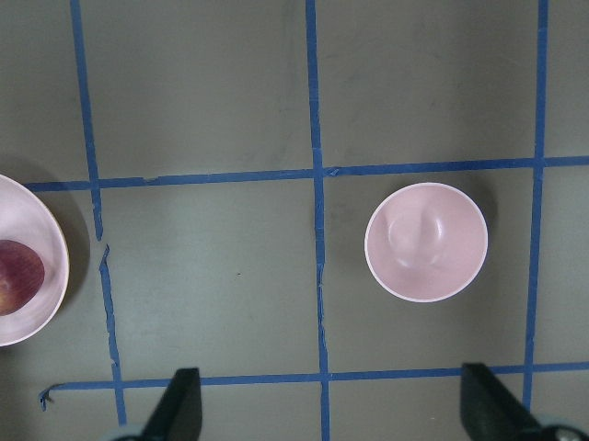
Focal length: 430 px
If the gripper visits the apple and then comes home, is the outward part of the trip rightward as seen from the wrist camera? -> no
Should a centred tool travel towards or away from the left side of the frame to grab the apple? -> towards
